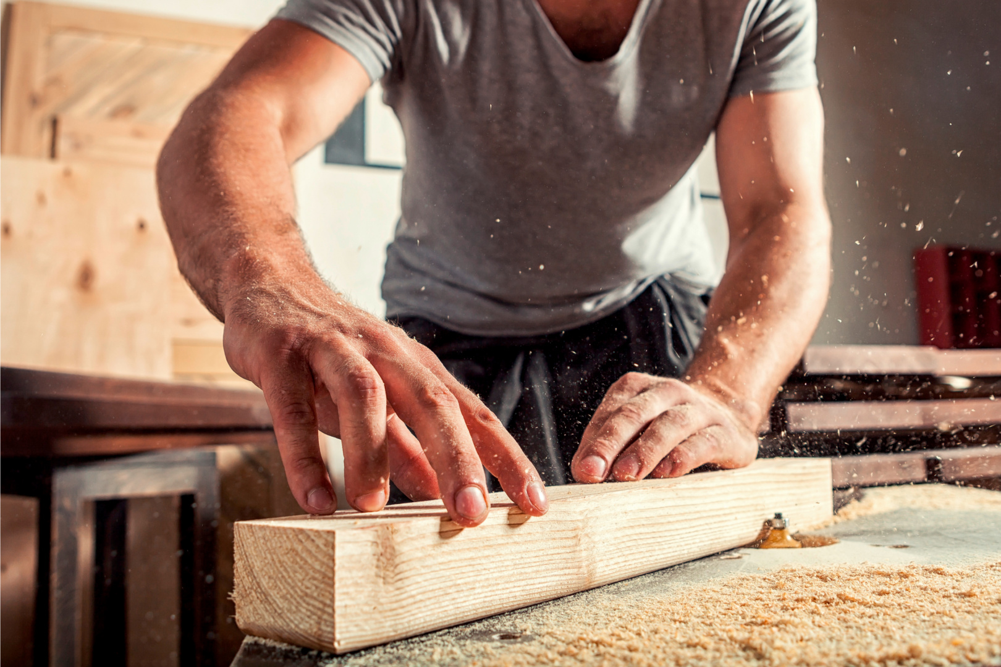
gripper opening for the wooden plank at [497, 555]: 68mm
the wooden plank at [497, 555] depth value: 573mm
